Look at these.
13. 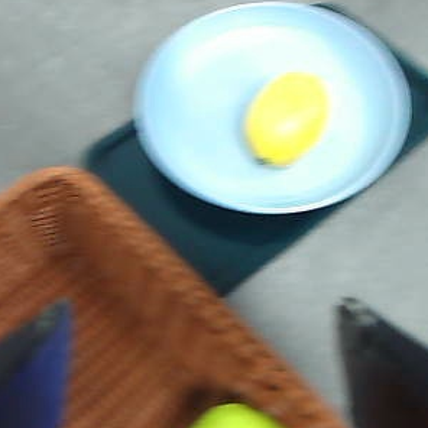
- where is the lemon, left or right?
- right
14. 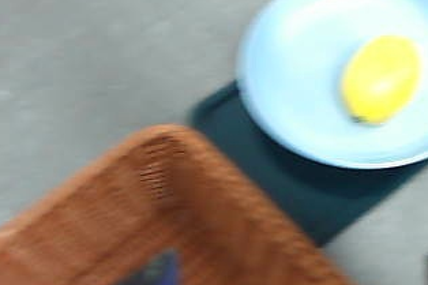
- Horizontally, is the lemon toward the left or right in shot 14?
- right
